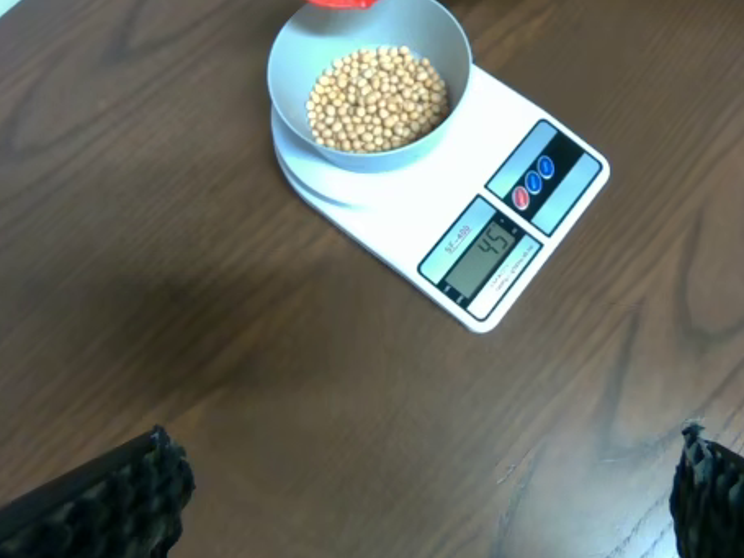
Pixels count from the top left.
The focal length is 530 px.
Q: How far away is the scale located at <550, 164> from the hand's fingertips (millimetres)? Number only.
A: 299
